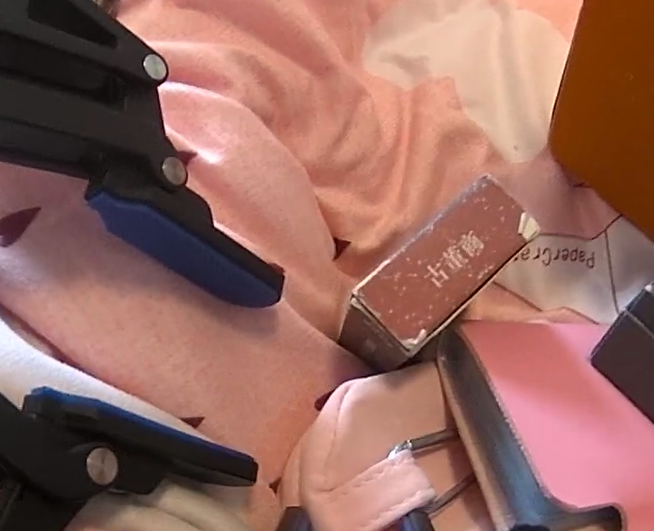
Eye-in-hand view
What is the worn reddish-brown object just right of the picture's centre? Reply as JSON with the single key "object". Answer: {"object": "small cardboard box"}
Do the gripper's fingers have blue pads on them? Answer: Yes, both of the gripper's fingers have blue pads.
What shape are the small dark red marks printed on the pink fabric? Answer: The small dark red marks are roughly triangular.
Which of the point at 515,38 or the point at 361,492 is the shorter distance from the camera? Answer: the point at 361,492
